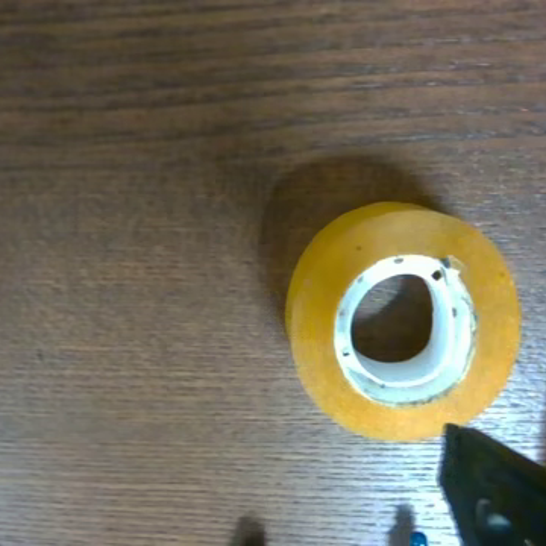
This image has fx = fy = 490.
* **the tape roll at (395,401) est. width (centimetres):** 5.3
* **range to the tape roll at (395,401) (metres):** 0.121
